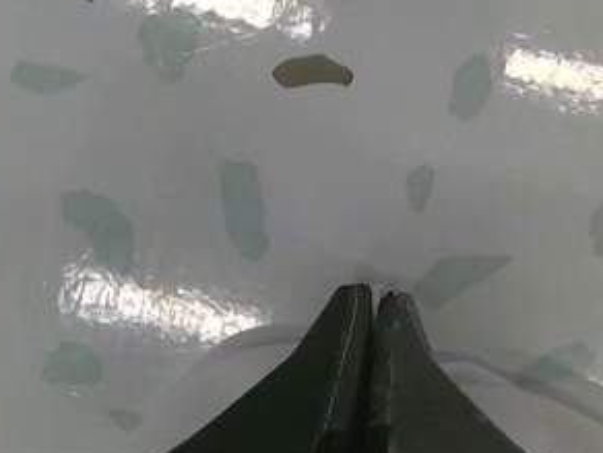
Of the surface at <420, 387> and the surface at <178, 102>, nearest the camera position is the surface at <420, 387>.
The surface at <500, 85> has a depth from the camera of 14 centimetres.
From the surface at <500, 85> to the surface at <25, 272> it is 10 centimetres.
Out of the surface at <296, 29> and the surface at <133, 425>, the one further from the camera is the surface at <133, 425>.
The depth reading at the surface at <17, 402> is 17 centimetres.
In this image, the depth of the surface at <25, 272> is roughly 16 centimetres.
